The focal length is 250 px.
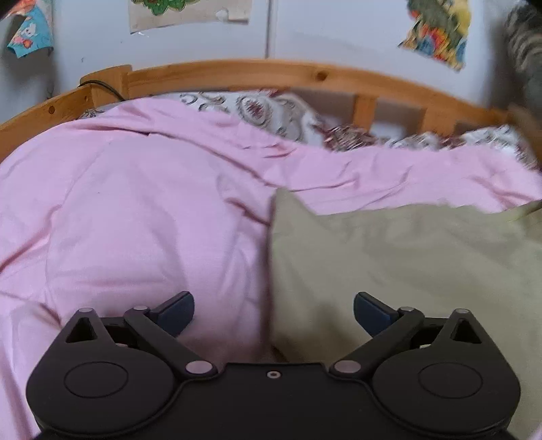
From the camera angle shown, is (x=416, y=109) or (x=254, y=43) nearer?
(x=254, y=43)

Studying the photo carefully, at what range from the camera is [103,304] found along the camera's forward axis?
0.12 metres

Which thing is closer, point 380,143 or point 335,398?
point 335,398

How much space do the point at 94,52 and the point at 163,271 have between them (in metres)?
0.57

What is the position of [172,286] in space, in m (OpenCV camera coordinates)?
(-0.066, 0.034, 0.154)

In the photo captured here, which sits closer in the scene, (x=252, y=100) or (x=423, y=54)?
(x=252, y=100)

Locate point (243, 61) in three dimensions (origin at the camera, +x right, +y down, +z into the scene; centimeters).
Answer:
(-5.8, -32.1, 39.3)

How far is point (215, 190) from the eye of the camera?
20.6cm

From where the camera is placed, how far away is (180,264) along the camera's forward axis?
0.17 metres

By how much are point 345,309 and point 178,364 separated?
161mm

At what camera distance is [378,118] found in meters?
0.51

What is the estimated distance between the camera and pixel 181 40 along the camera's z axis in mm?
384

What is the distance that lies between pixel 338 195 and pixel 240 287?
0.690ft

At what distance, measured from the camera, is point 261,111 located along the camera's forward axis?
0.38m

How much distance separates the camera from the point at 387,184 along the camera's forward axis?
0.38 meters

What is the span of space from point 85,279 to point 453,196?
0.49 metres

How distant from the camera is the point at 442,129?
0.51 metres

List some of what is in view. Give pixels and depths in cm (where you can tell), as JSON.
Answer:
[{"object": "pink bed cover", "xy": [135, 210], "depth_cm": 16.4}, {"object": "pale olive-green garment", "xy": [406, 264], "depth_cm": 23.9}, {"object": "dark striped cloth", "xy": [524, 44]}, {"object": "flower-patterned pillow", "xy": [264, 108], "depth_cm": 38.9}]
